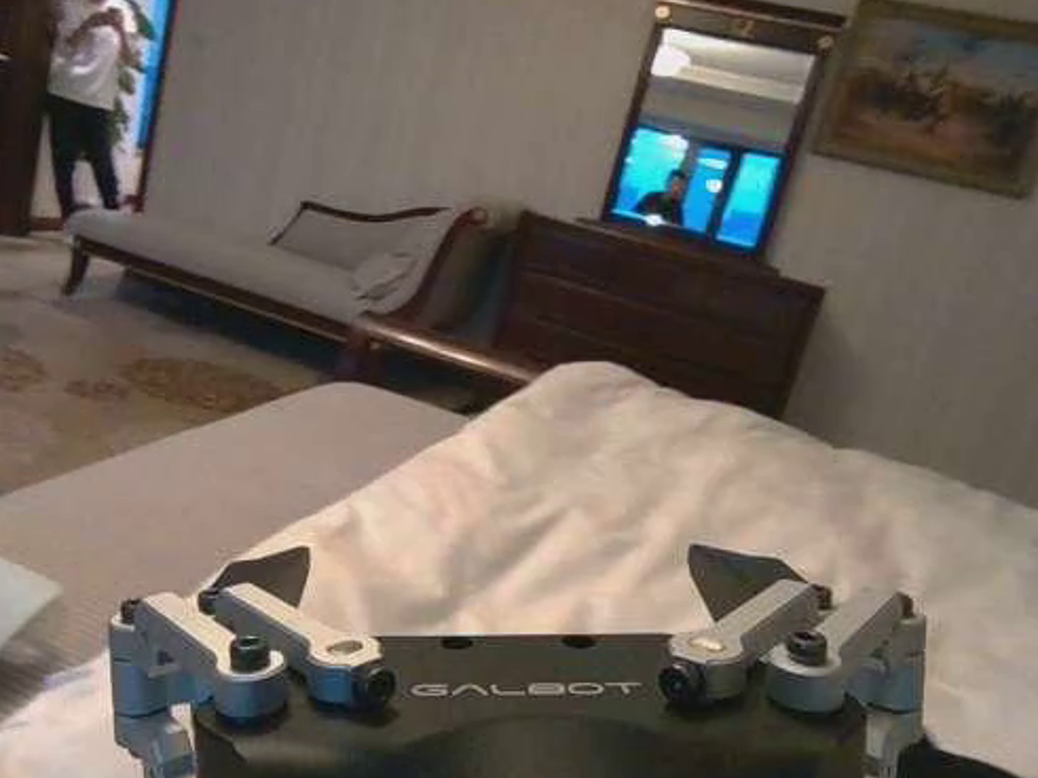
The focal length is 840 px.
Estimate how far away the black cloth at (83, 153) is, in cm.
488.3
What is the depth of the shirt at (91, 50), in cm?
434.7
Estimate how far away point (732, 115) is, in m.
3.405
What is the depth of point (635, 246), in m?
3.129
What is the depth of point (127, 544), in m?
0.958
